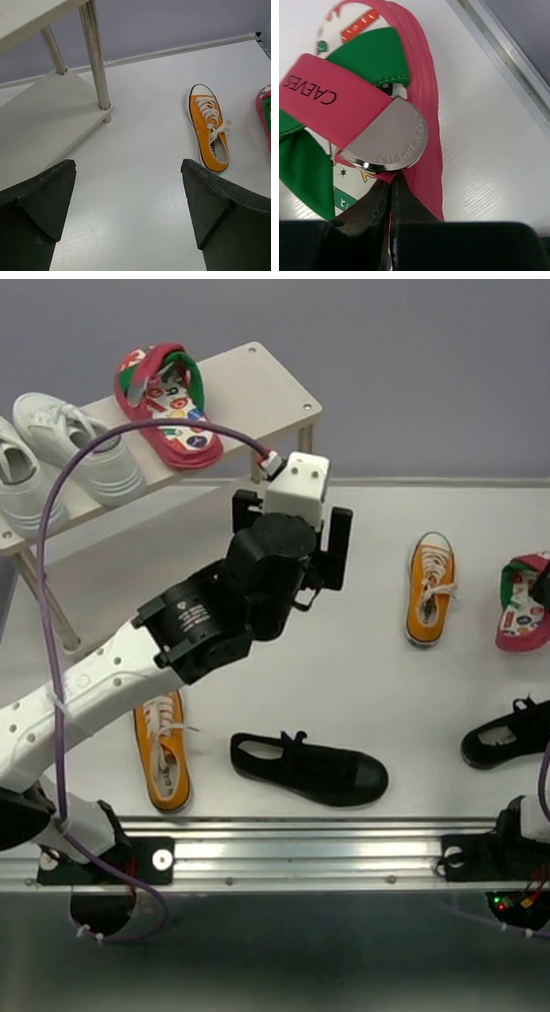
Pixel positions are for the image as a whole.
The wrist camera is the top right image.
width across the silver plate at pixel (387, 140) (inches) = 1.2
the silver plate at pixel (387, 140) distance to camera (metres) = 0.130
